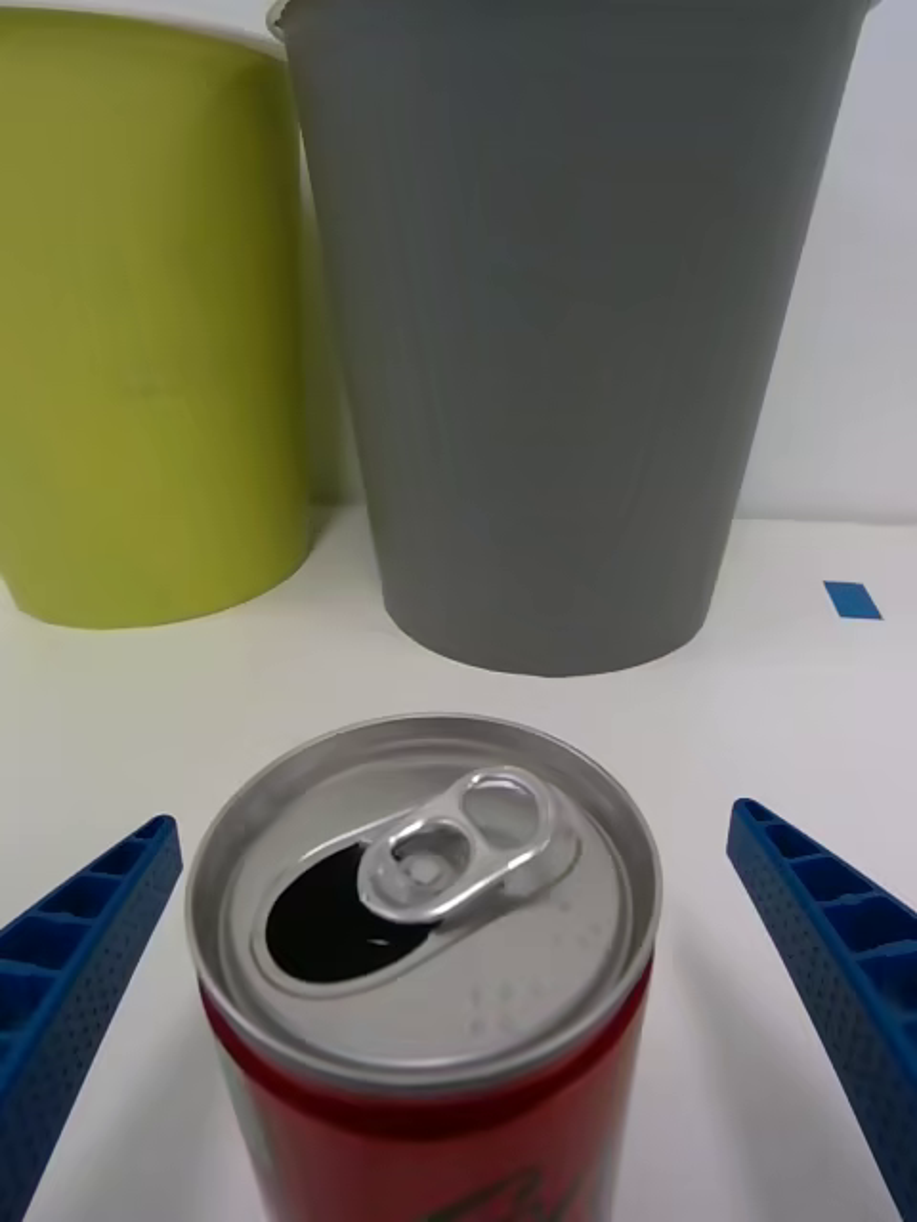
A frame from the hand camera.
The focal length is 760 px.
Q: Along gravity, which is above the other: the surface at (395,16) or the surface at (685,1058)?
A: the surface at (395,16)
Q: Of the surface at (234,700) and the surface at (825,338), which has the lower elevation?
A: the surface at (234,700)
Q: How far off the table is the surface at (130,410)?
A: about 102 millimeters
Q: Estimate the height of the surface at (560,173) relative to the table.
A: about 177 millimeters
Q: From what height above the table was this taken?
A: about 166 millimeters
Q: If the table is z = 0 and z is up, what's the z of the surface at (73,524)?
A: about 54 millimeters
